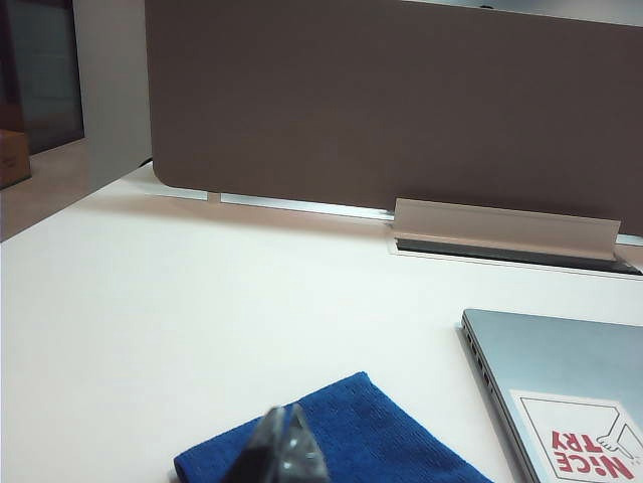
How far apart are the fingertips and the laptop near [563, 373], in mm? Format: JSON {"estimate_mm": 382}
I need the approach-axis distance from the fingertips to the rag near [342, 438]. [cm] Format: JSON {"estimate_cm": 14.6}
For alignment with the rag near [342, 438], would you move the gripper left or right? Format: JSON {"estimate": "right"}
